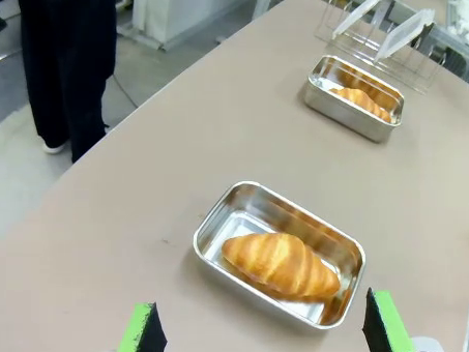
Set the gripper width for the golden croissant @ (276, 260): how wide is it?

It's about 7.1 cm across.

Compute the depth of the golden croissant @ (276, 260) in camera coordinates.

Approximately 42.2 cm.

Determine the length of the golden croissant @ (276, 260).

around 13.8 cm

